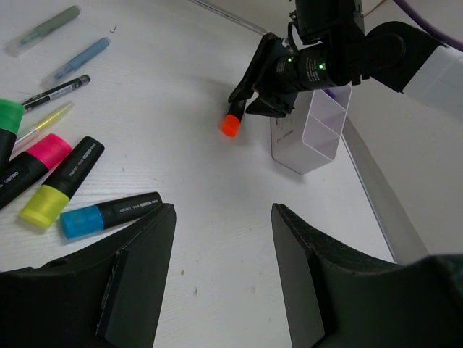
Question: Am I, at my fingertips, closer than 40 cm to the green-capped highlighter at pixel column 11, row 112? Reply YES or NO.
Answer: YES

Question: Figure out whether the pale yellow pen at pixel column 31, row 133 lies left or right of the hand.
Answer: left

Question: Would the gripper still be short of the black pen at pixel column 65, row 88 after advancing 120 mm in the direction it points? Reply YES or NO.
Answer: YES

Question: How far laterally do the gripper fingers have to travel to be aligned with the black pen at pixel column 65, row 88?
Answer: left by 17.9 cm

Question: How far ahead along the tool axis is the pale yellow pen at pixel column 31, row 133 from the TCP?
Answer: around 12.3 cm

